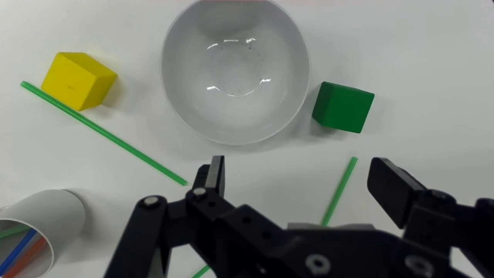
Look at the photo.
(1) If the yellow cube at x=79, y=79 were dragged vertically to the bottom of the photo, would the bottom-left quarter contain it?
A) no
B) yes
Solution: B)
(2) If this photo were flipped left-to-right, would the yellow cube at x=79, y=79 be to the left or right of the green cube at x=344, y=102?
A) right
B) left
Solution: A)
